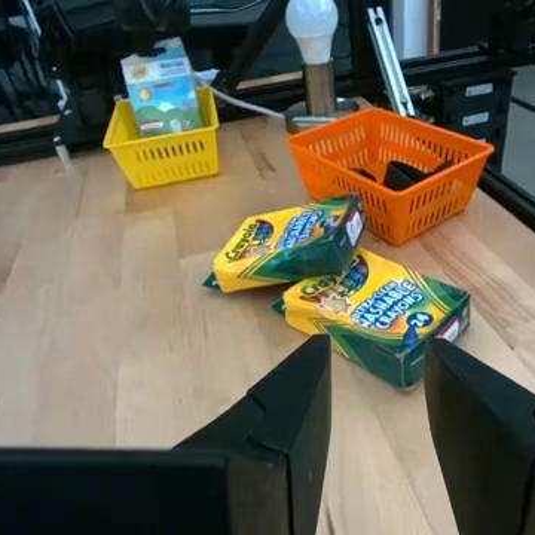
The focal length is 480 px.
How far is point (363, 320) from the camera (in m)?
0.290
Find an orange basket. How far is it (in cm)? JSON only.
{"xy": [373, 138], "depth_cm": 49.0}
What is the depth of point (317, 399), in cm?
7.6
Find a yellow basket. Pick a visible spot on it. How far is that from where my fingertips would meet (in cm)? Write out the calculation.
Where the fingertips would meet: pixel (374, 355), depth ~ 11.0 cm
Yellow basket: pixel (168, 158), depth ~ 49.4 cm
Forward = object depth - fingertip depth = 49.4 - 11.0 = 38.4 cm
Right of the fingertips ~ -17.6 cm
Down from the fingertips ~ -13.5 cm
Straight-line distance = sqrt(forward**2 + right**2 + down**2) = sqrt(38.4**2 + (-17.6)**2 + (-13.5)**2) = 44.3 cm
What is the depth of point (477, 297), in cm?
33.1
